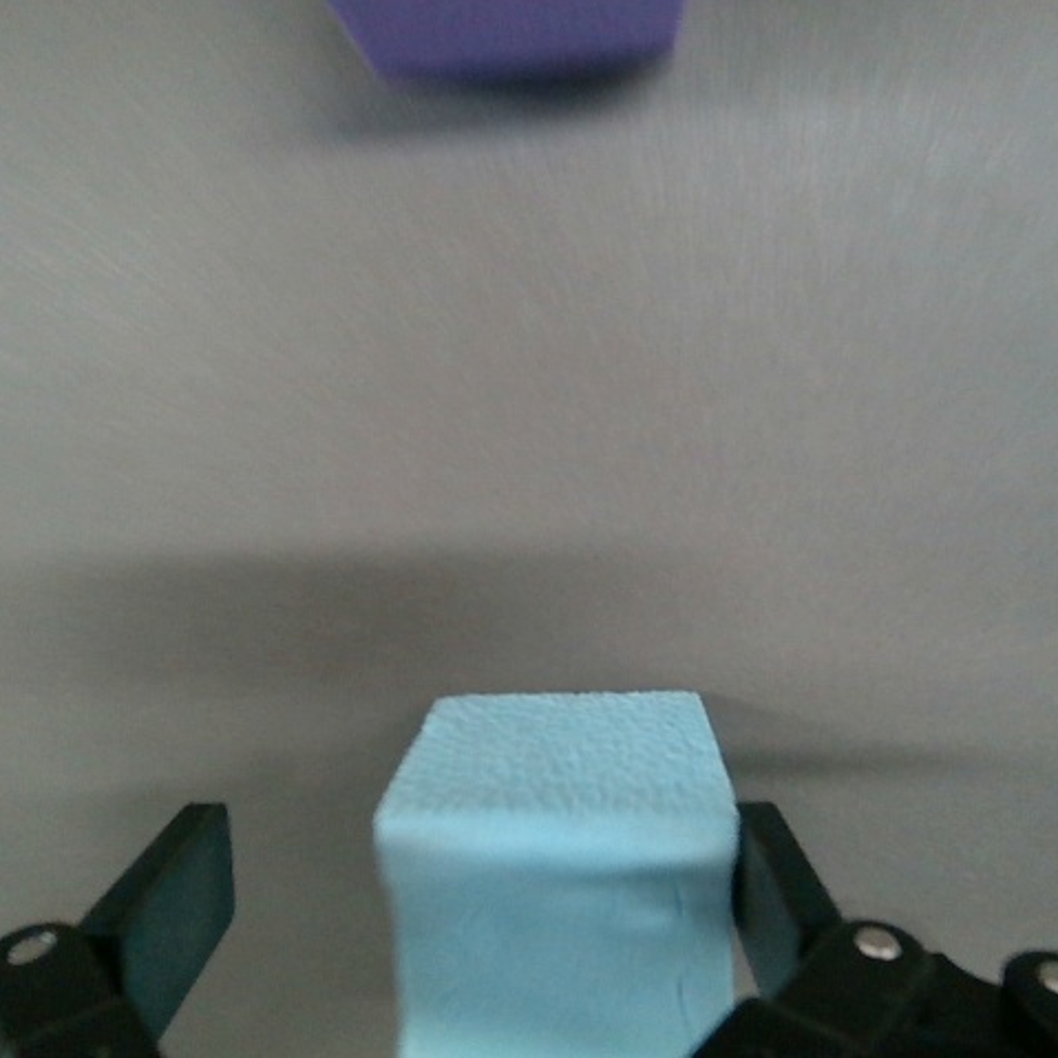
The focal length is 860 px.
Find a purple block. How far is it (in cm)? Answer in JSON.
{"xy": [409, 36], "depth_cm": 15.9}
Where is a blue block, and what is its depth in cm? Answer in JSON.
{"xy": [555, 827], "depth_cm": 14.1}
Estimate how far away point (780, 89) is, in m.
0.177
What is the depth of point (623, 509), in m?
0.192
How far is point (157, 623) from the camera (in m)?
0.204
